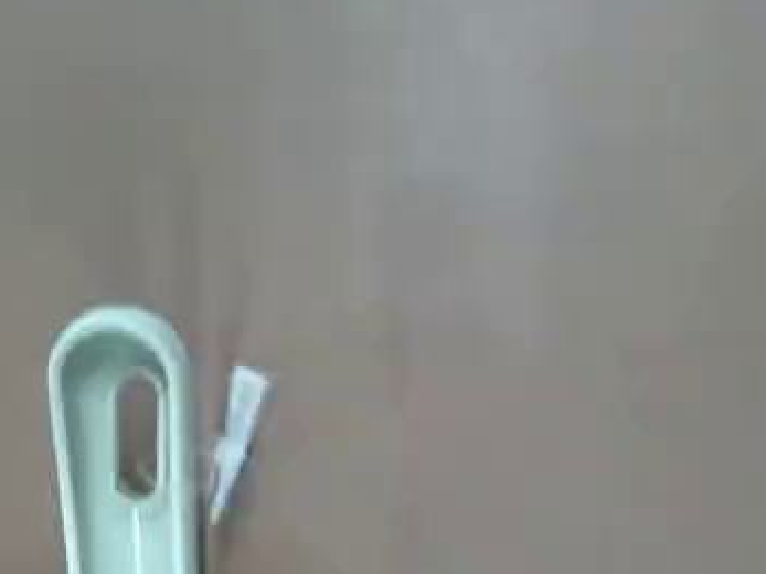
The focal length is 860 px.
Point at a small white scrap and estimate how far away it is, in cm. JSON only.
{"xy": [237, 433], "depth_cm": 28.2}
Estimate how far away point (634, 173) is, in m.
0.276
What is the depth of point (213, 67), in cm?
27.9
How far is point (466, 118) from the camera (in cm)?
27.7
